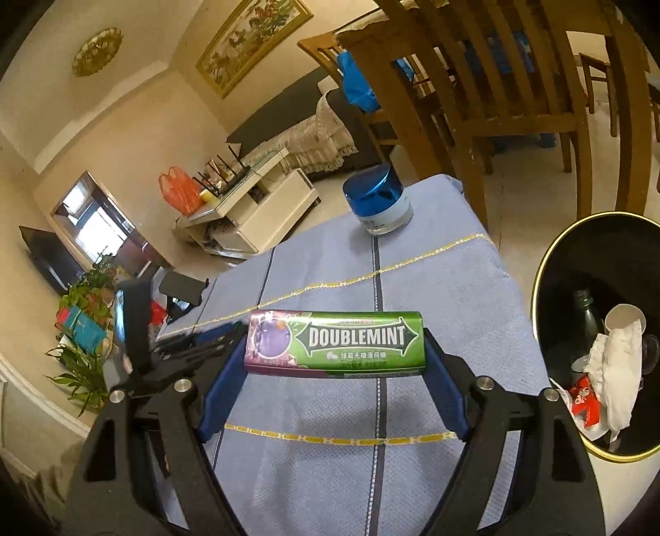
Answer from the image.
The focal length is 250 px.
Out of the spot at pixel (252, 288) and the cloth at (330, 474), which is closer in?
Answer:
The cloth at (330, 474).
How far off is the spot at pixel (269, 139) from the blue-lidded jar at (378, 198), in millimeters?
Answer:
About 2842 millimeters.
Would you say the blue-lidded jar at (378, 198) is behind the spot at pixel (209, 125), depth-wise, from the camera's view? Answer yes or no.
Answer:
No.
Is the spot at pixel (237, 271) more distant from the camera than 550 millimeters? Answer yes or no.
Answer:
No.
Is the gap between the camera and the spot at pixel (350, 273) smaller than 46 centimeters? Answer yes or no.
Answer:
Yes.
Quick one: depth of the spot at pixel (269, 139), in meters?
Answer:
About 2.608 meters.
